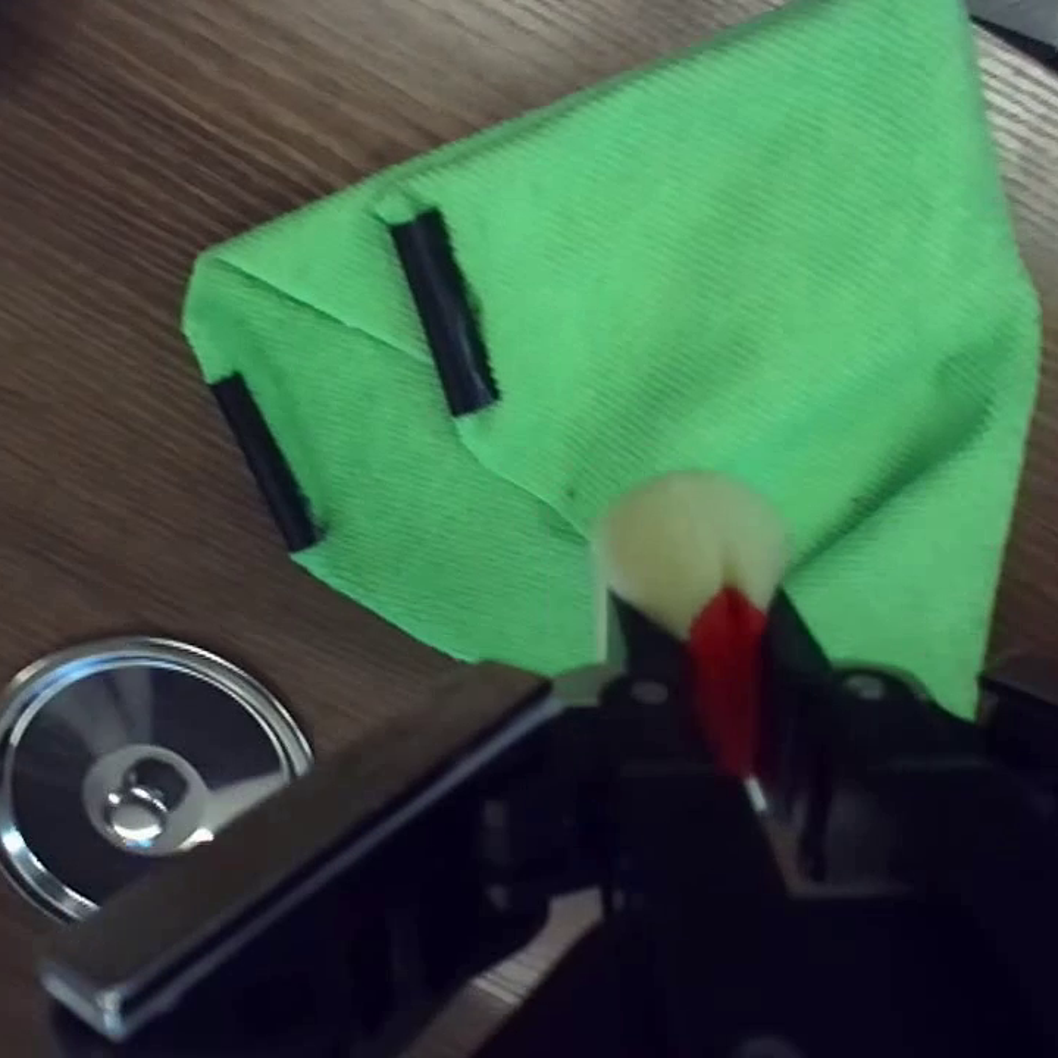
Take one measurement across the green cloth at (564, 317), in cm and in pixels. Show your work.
Actual size ≈ 21.1 cm
Edges: (191, 282), (1035, 363)
Size in pixels = √((1035 − 191)² + (363 − 282)²) = 848 px
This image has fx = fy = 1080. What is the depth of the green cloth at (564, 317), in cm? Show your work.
Distance = focal length × actual size / size in pixels = 1080 × 21.1 / 848 = 26.9 cm
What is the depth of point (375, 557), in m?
0.289
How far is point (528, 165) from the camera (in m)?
0.256
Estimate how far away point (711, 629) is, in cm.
14.8
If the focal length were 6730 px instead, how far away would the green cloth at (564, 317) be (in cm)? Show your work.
Distance = focal length × actual size / size in pixels = 6730 × 21.1 / 848 = 167.5 cm
